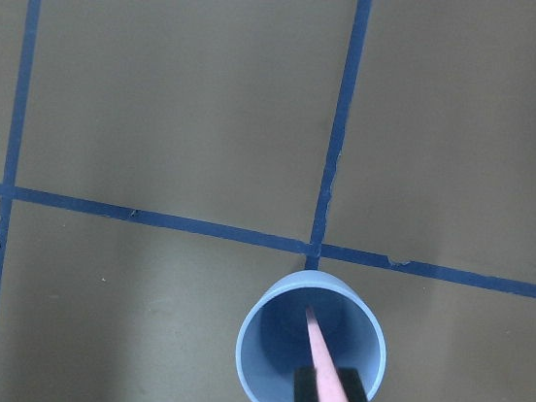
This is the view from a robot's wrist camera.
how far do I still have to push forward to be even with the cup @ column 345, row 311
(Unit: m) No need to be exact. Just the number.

0.16

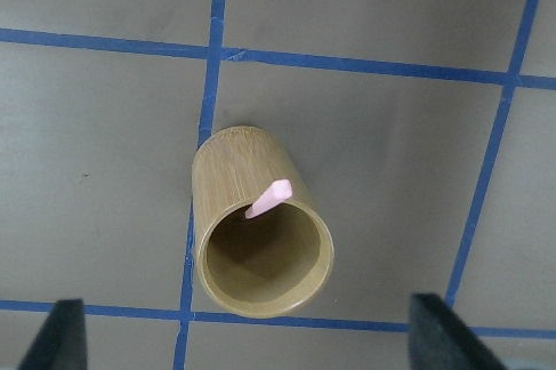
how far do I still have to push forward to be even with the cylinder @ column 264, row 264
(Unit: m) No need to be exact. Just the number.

0.20

